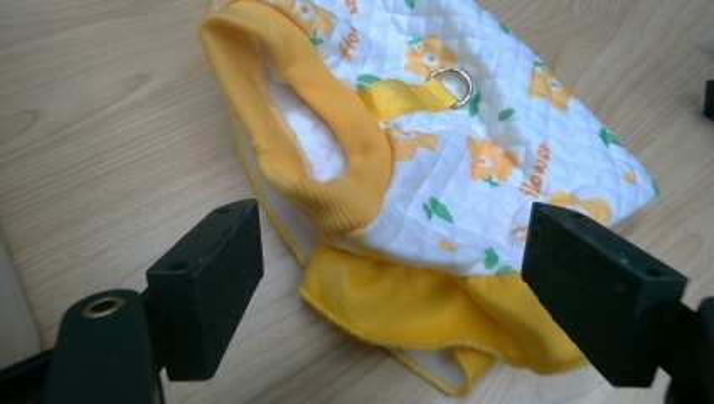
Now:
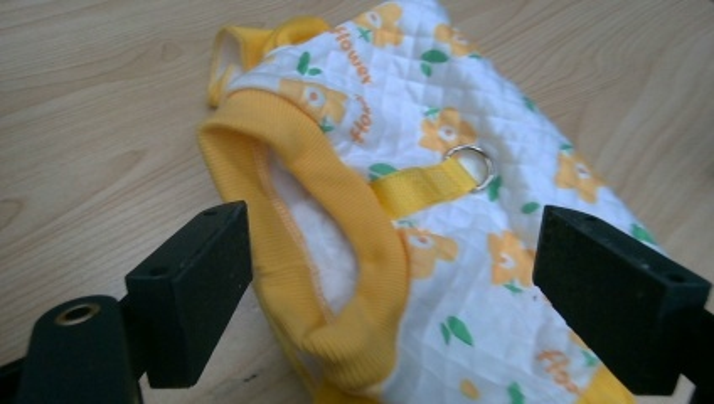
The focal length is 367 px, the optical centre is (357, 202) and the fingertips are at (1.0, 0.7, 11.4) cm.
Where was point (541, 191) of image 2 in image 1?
[515, 99]
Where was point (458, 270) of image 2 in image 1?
[439, 159]
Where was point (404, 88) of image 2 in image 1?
[390, 20]
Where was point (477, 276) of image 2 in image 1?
[457, 168]
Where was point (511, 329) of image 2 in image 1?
[488, 212]
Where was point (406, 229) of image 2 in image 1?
[391, 128]
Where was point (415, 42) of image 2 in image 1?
out of view
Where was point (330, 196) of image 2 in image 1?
[321, 100]
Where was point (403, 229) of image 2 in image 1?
[388, 128]
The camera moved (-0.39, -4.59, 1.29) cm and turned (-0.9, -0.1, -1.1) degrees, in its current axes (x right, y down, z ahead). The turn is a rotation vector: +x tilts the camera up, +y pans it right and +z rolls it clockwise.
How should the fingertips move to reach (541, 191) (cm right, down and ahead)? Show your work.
Match in image 1: (515, 99)
Lens distortion: small
With the camera's turn undone = (515, 99) rotated by (0.9, 0.1, 1.1) degrees = (518, 96)
Parallax in y = 96 - 191 = -95 px
Pixels from centre = 96 - 202 = -106 px
Depth = (focal length * move down - pixels from centre * move ahead) / parallax = (367 * (-4.59) - (-106) * 1.29) / (-95) = (-1684.53 - (-136.74)) / (-95) = -1547.79 / (-95) = 16.3 cm
Right of the camera = (x - centre x) * depth / focal length = (541 - 357) * 16.3 / 367 = 8.2 cm
Down from the camera = (y - centre y) * depth / focal length = (191 - 202) * 16.3 / 367 = -0.5 cm
Offset = (right, down, depth) - fingertips = (8.2, -0.5, 16.3) - (1.0, 0.7, 11.4) = (7.2, -1.2, 4.9) cm
Would closing now pinch that exact spot? no
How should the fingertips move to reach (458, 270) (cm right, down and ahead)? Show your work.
Match in image 1: (439, 159)
Lens distortion: small
With the camera's turn undone = (439, 159) rotated by (0.9, 0.1, 1.1) degrees = (441, 155)
Parallax in y = 155 - 270 = -115 px
Pixels from centre = 155 - 202 = -47 px
Depth = (focal length * move down - pixels from centre * move ahead) / parallax = (367 * (-4.59) - (-47) * 1.29) / (-115) = (-1684.53 - (-60.63)) / (-115) = -1623.9 / (-115) = 14.1 cm
Right of the camera = (x - centre x) * depth / focal length = (458 - 357) * 14.1 / 367 = 3.9 cm
Down from the camera = (y - centre y) * depth / focal length = (270 - 202) * 14.1 / 367 = 2.6 cm
Offset = (right, down, depth) - fingertips = (3.9, 2.6, 14.1) - (1.0, 0.7, 11.4) = (2.9, 1.9, 2.7) cm
Would closing now pinch that exact spot? no
